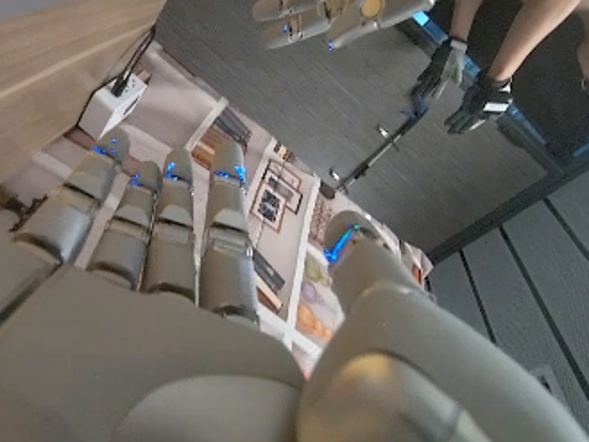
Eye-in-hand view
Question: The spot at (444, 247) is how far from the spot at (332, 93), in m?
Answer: The spot at (444, 247) lies at a distance from the spot at (332, 93) of about 0.94 m.

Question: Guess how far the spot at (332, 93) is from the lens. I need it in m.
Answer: Measured from the camera, the spot at (332, 93) is 1.81 m away.

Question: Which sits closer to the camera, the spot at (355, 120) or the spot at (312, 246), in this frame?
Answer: Checking the spot at (355, 120) against the spot at (312, 246), the one with less depth is the spot at (312, 246).

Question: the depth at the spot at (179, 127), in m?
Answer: The spot at (179, 127) has a depth from the camera of 0.86 m.

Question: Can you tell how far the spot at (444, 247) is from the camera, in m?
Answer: The spot at (444, 247) has a depth from the camera of 2.26 m.

